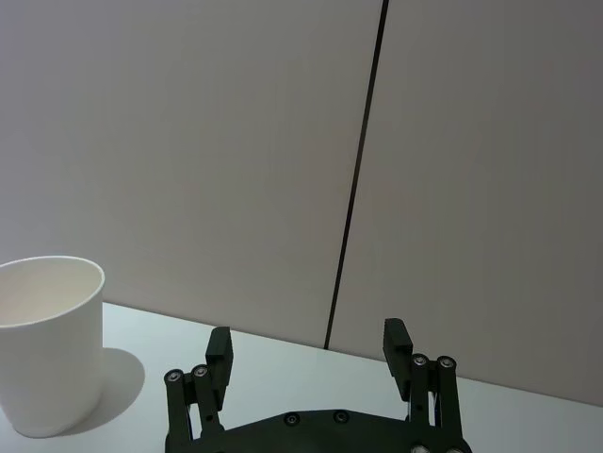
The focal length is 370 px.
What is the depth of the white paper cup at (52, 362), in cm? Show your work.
True size: about 13.5 cm
Edge pixels: (52, 256), (52, 434)
Apparent size = 434 - 256 = 178 px
Depth = focal length * true size / apparent size = 370 * 13.5 / 178 = 28.1 cm
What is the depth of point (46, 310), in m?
0.301
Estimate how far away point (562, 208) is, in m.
0.293
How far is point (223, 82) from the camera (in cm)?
31.0
